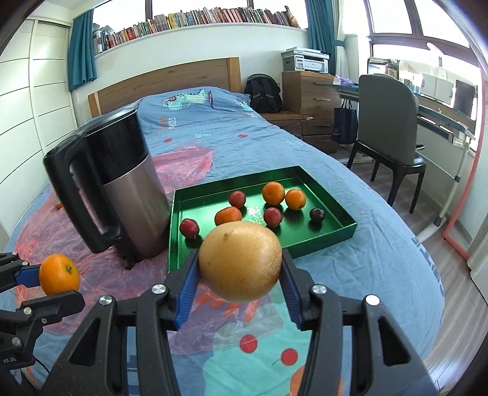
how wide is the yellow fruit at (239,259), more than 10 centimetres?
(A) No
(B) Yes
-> (A) No
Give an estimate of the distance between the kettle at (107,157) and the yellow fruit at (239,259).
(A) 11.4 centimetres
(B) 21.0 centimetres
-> (B) 21.0 centimetres
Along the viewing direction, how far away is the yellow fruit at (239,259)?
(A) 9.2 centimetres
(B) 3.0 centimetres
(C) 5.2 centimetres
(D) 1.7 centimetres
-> (A) 9.2 centimetres
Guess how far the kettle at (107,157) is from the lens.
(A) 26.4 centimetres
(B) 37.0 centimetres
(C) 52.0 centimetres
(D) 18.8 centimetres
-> (D) 18.8 centimetres
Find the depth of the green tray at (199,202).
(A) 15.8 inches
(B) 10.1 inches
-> (A) 15.8 inches
